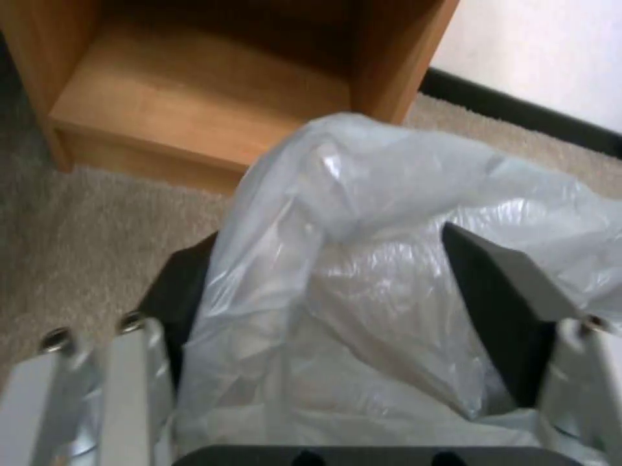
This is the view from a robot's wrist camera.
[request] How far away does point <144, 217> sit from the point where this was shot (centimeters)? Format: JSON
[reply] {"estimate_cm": 41.0}
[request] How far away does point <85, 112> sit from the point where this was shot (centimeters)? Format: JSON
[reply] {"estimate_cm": 36.8}
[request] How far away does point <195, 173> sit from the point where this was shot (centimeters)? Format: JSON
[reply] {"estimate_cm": 42.3}
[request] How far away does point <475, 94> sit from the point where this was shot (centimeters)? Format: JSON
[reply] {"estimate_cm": 70.0}
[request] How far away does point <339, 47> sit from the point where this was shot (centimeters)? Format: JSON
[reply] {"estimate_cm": 56.7}
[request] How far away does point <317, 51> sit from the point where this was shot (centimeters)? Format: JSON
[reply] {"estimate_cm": 54.8}
